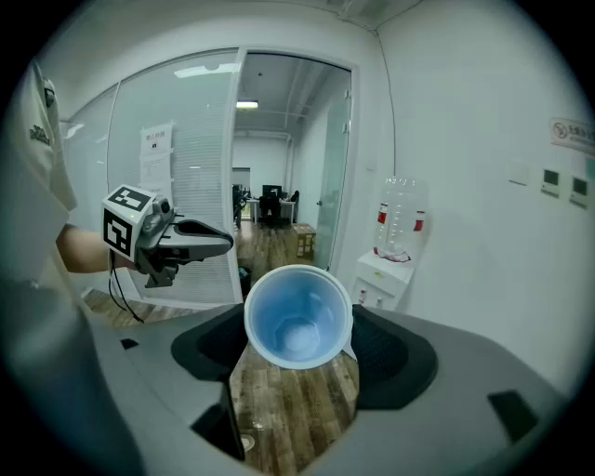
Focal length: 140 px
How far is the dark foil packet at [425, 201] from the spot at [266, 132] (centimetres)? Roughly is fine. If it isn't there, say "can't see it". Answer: can't see it
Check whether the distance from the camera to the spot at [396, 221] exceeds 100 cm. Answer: no
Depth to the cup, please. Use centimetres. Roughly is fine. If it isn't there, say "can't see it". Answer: approx. 10 cm
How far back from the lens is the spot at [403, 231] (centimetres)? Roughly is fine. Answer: approx. 61 cm
